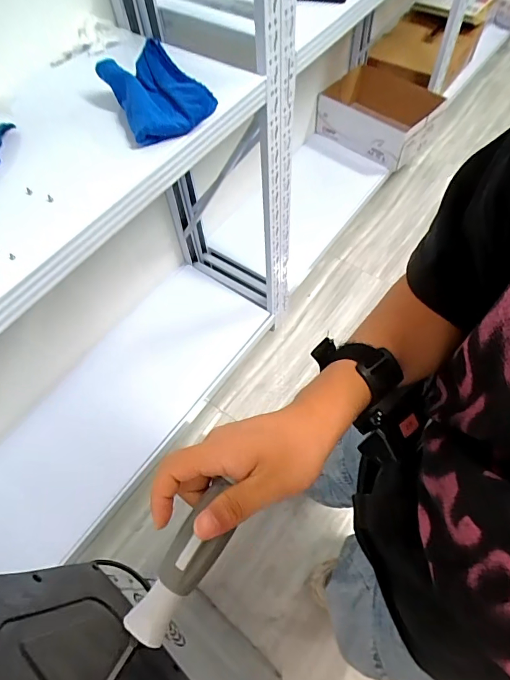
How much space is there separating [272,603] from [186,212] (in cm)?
118.2

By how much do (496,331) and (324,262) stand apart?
1492 millimetres

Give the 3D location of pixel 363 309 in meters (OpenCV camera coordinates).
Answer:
(0.421, -0.117, 1.648)

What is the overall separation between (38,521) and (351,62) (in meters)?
2.092

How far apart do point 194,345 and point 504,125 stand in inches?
74.69

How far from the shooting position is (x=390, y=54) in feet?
6.349

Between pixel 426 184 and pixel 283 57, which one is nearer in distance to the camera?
pixel 283 57

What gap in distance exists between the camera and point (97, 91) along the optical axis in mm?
782

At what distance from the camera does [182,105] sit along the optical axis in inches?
27.77

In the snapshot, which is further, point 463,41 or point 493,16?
point 493,16

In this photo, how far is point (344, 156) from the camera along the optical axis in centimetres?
179.1

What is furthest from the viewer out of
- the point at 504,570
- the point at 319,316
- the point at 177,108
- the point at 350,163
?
the point at 350,163

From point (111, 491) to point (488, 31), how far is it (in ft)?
8.959

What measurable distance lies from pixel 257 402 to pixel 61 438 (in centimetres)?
64.0

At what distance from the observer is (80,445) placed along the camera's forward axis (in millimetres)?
1368

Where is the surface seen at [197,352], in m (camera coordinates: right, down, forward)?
(-0.203, 0.042, 1.481)

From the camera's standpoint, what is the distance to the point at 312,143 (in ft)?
6.055

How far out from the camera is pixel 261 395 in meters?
1.459

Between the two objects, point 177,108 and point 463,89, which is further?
point 463,89

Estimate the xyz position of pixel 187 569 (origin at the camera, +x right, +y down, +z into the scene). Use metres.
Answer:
(-0.043, 0.145, 0.268)

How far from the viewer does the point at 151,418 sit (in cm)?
146.8

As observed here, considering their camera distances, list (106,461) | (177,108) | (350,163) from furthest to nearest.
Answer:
(350,163) → (106,461) → (177,108)

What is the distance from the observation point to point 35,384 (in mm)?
1265
